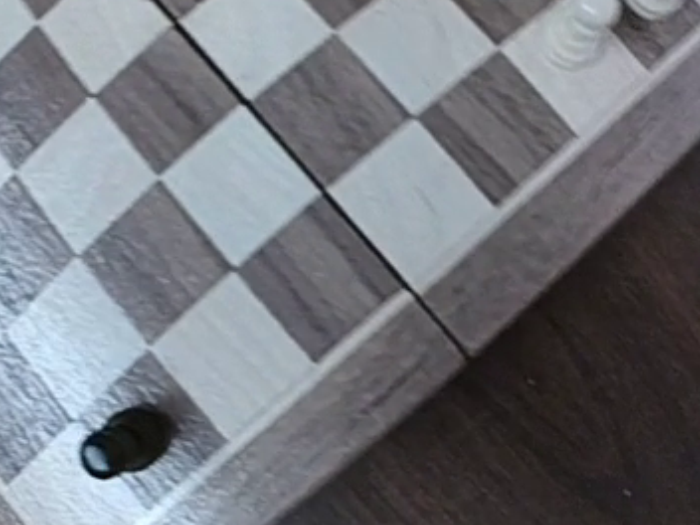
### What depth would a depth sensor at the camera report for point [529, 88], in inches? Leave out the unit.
6.5

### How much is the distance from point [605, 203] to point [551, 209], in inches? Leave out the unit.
0.6

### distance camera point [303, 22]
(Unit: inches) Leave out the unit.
6.6

